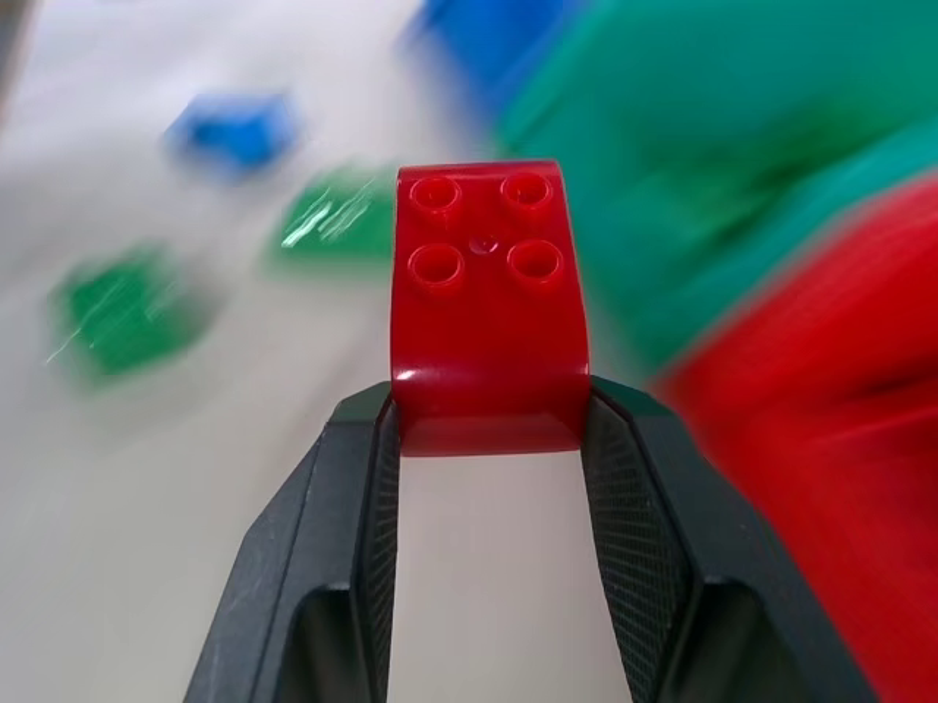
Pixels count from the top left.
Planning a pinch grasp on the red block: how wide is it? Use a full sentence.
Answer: For the red block, the width is 3.1 centimetres.
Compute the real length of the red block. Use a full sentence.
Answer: From one end to the other, the red block is roughly 5.4 centimetres.
